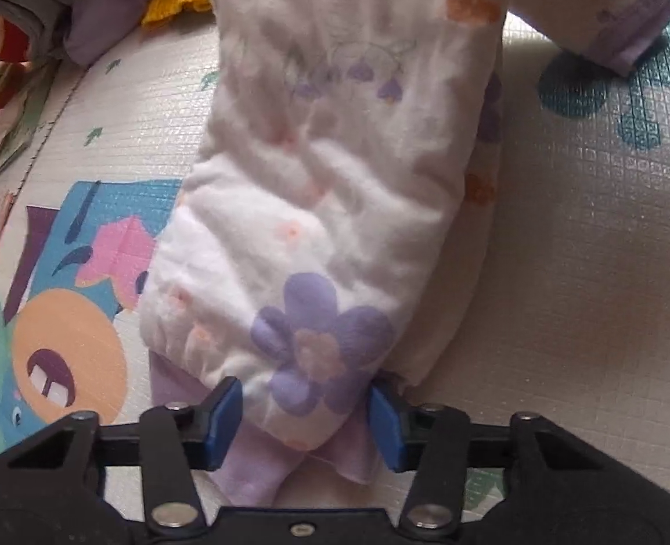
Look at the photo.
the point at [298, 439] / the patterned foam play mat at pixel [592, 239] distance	14.8 cm.
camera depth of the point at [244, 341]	15.5 cm.
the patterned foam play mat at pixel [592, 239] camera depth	16.5 cm.
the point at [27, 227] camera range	34.2 cm.
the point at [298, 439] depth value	15.1 cm.
